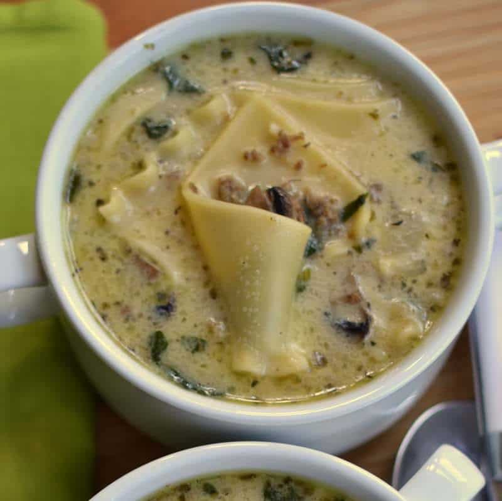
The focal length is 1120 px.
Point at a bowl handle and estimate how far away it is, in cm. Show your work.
Position in the image: (445, 478)
Edge pixels: (399, 491), (479, 470)
Size in pixels = sqrt((479 - 399)^2 + (491 - 470)^2) = 83 px
Real size ≈ 2.0 cm
Distance = focal length * real size / size in pixels = 1120 * 2.0 / 83 = 27.0 cm
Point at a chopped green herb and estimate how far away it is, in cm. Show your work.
Position in the image: (191, 384)
Edge pixels: (165, 371), (220, 396)
Size in pixels = sqrt((220 - 165)^2 + (396 - 371)^2) = 60 px
Real size ≈ 1.5 cm
Distance = focal length * real size / size in pixels = 1120 * 1.5 / 60 = 28.0 cm
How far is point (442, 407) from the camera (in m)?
0.321
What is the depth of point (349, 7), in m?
0.380
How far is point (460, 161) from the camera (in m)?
0.296
